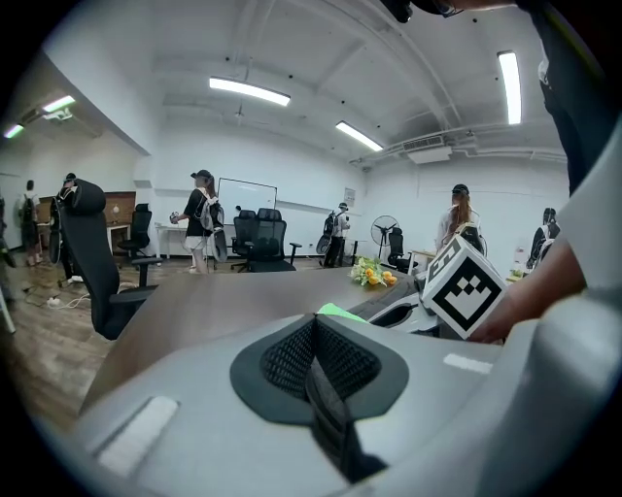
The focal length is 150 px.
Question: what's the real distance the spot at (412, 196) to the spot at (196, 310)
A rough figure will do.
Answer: 429 centimeters

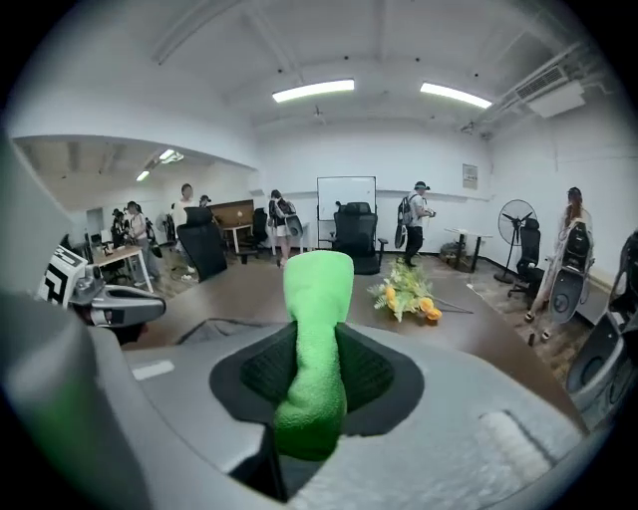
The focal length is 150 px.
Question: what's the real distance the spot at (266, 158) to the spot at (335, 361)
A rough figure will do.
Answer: 414 centimeters

